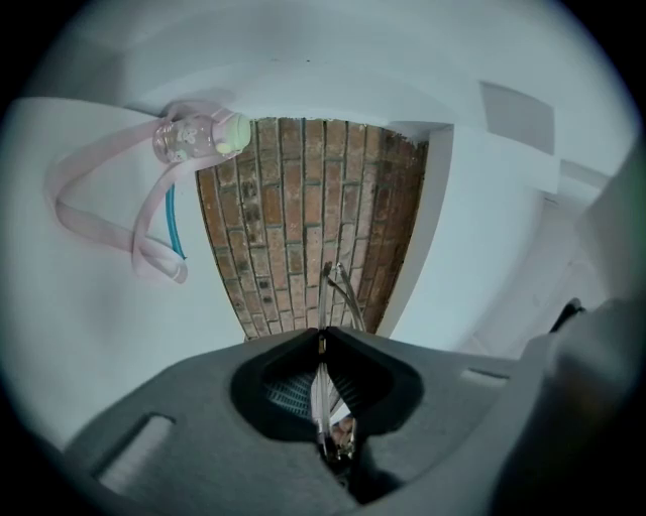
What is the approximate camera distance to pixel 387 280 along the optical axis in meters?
0.660

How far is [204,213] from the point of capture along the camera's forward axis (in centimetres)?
37.4

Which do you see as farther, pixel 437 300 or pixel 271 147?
pixel 437 300

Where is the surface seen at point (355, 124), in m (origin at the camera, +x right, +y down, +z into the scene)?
(0.093, -0.369, 0.343)

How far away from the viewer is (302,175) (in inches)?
15.28

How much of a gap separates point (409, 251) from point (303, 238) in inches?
15.13

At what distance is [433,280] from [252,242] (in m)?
0.637

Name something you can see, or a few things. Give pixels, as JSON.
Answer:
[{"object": "glasses", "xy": [323, 392]}]

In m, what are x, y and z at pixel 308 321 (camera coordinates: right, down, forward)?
(-0.067, 0.318, 0.692)

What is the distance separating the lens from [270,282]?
534 mm

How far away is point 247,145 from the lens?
1.050 feet

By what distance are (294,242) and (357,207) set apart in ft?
0.761

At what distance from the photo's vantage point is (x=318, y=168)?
387mm

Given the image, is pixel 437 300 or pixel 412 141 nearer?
pixel 412 141

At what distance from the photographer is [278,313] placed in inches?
24.51

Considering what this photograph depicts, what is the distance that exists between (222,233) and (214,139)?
0.945 feet

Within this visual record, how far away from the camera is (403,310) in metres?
0.553

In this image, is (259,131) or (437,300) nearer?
(259,131)
